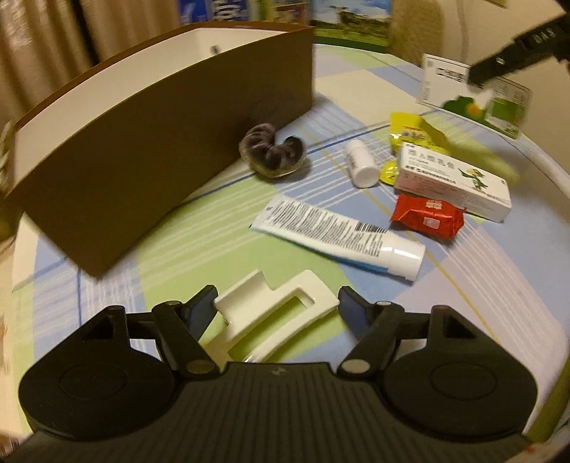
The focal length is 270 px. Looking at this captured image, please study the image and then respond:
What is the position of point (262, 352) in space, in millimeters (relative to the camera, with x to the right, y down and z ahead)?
(-9, 71, 137)

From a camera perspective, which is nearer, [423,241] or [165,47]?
[423,241]

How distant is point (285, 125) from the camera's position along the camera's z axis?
0.312m

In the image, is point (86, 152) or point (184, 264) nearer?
point (86, 152)

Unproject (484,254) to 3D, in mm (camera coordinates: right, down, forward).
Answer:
(182, 26, 183)

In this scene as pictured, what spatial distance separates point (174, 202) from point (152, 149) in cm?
6.3

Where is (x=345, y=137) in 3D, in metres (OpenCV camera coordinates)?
(0.078, -0.104, 0.295)

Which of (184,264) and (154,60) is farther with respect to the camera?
(154,60)

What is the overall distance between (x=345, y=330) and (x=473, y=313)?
0.344 feet

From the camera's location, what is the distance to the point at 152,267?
0.206 metres

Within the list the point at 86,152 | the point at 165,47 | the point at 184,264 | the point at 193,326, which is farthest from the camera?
the point at 165,47

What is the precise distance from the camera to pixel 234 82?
214 millimetres

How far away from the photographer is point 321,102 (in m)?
0.349

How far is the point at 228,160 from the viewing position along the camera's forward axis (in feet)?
0.877

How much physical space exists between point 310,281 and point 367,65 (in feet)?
1.615

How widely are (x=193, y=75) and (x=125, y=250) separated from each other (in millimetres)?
166

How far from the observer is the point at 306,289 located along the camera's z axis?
0.152 m

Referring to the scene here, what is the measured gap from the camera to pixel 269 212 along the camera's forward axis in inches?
9.07

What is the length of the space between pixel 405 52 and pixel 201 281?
927mm

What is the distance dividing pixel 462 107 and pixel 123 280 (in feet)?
1.142

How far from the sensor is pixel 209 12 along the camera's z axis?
1.055ft

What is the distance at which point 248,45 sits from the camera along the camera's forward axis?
0.198 m

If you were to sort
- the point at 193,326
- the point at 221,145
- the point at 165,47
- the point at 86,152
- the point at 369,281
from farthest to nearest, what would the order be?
the point at 165,47 > the point at 221,145 > the point at 369,281 > the point at 86,152 > the point at 193,326
